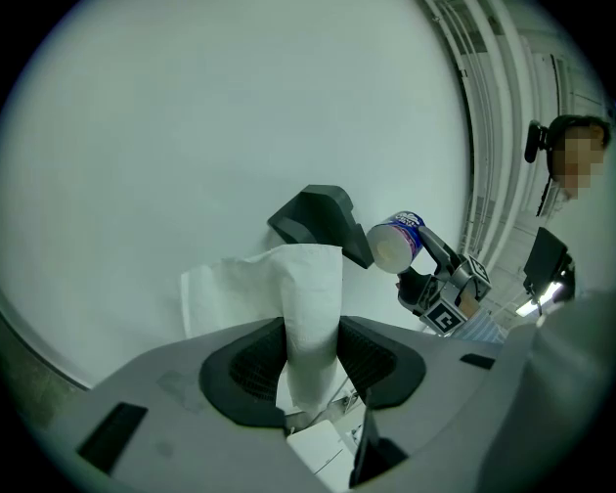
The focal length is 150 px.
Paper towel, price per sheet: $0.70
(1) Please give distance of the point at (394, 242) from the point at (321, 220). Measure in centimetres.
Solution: That's roughly 13.7 cm.
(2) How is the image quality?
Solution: The fisheye view is evenly lit with a slight green tint, dark corners and some softness.
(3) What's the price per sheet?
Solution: The price is $0.70 per sheet.
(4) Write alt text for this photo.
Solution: A gripper holds a white cloth or paper over a pale surface, near a dark angular object and a blue-labelled container.
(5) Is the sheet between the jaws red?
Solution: No, it's white.
